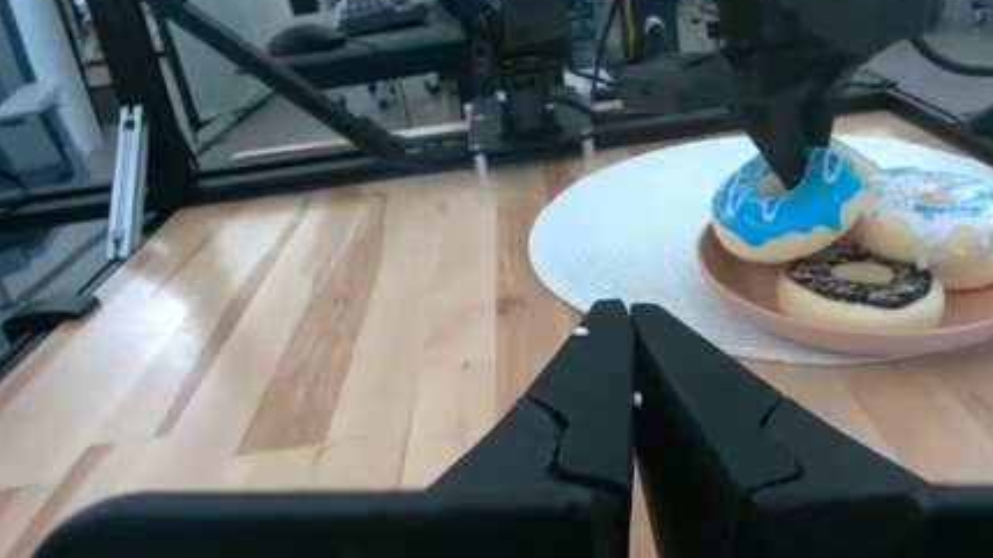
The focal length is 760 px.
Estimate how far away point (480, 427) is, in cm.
37.7
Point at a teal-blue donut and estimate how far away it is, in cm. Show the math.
Location: (755, 216)
Edges: (715, 209), (862, 181)
Span in the image = √((862 - 715)² + (209 - 181)²) = 150 px
Real span ≈ 8.3 cm
Depth = focal length · real span / span in the image = 760 · 8.3 / 150 = 42.1 cm
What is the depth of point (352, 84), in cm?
113.4
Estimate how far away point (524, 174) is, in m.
0.710
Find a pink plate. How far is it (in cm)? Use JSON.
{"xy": [987, 311], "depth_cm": 38.7}
